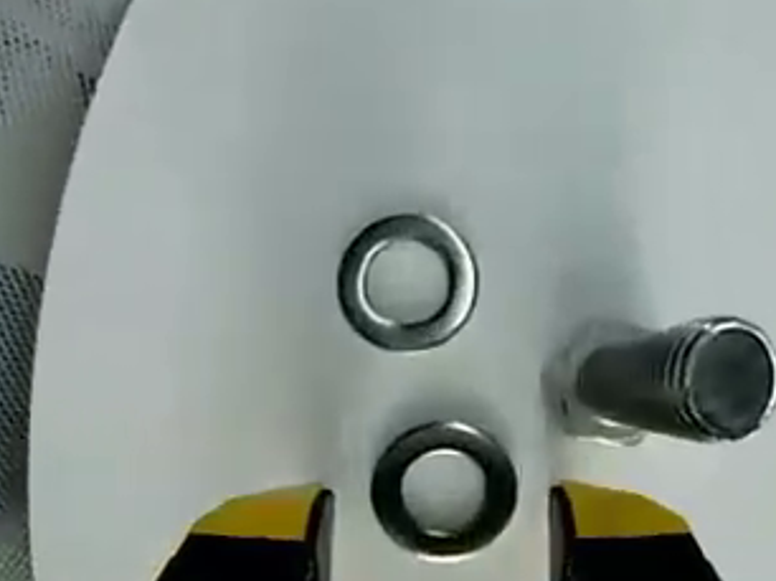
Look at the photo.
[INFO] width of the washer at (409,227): 37 millimetres
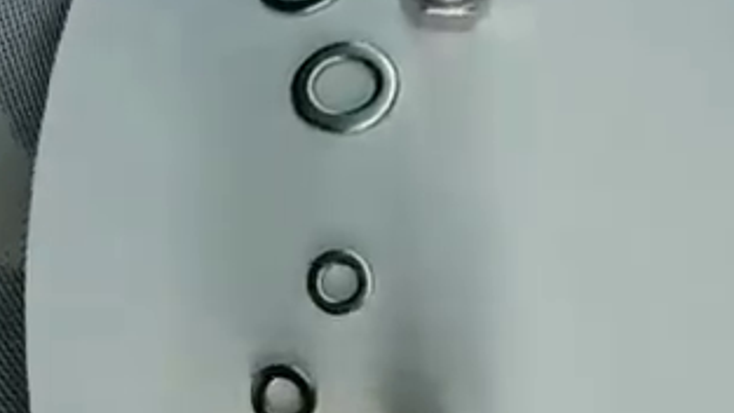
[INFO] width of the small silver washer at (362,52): 36 millimetres
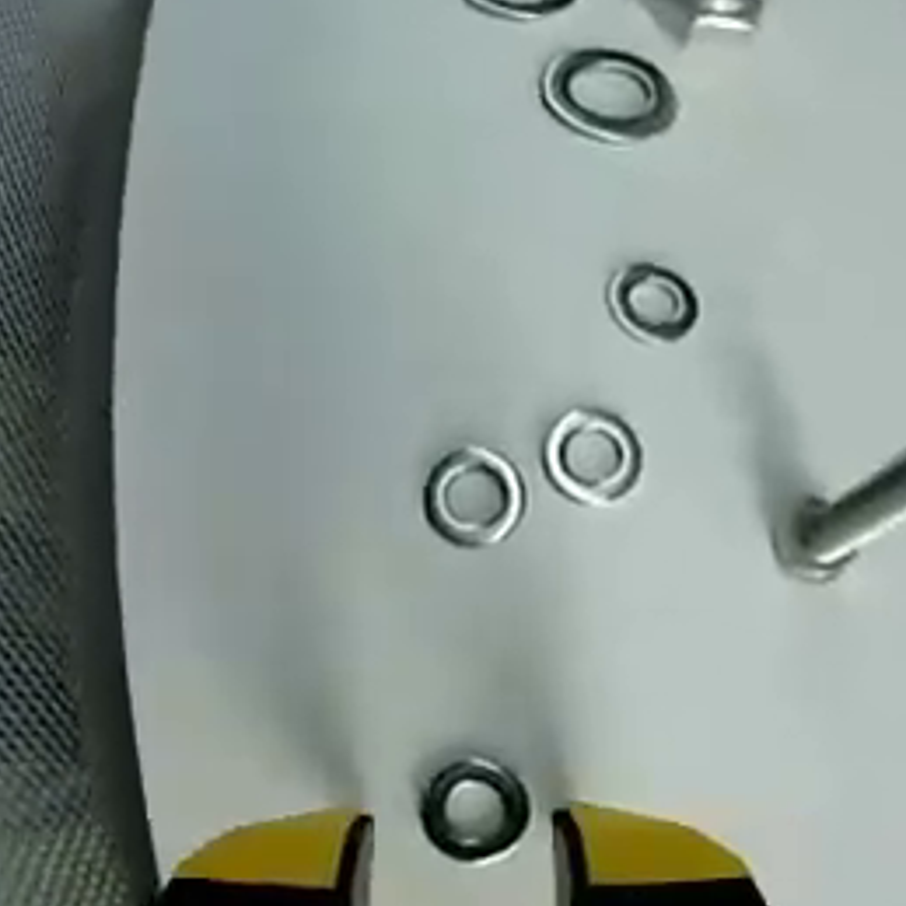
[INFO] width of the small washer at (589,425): 20 millimetres
